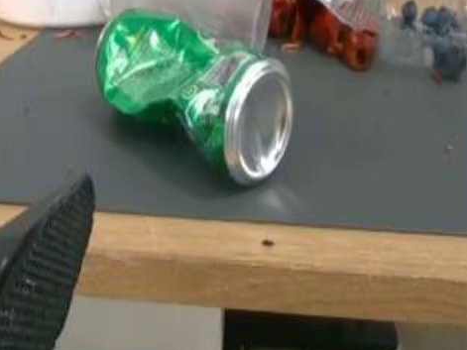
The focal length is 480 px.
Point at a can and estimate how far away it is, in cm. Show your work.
Pixel: (164, 73)
Edge pixels: (103, 28), (289, 140)
Span in pixels = sqrt((289 - 103)**2 + (140 - 28)**2) = 217 px
Physical span ~ 14.2 cm
Depth = focal length * physical span / span in pixels = 480 * 14.2 / 217 = 31.4 cm
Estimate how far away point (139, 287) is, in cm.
23.3
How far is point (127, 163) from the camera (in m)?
0.29
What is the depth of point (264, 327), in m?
1.23
